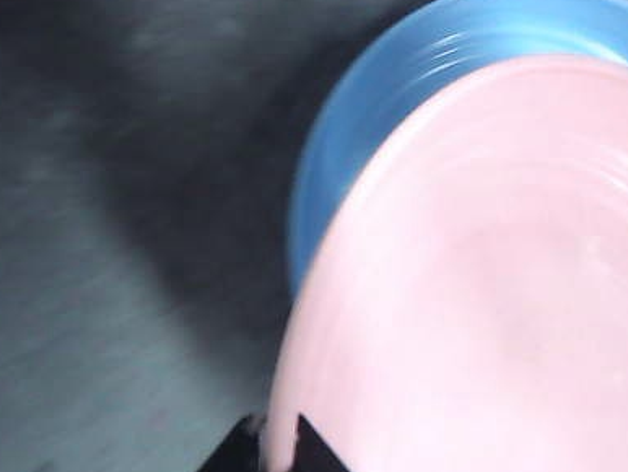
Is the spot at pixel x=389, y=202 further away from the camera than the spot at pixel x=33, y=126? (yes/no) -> No.
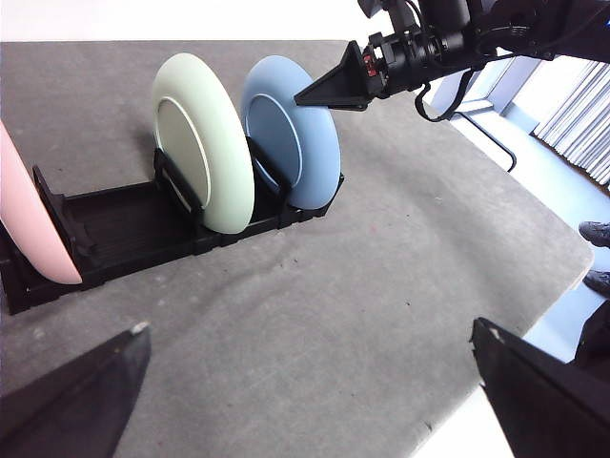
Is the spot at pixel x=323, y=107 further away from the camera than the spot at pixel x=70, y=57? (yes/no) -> No.
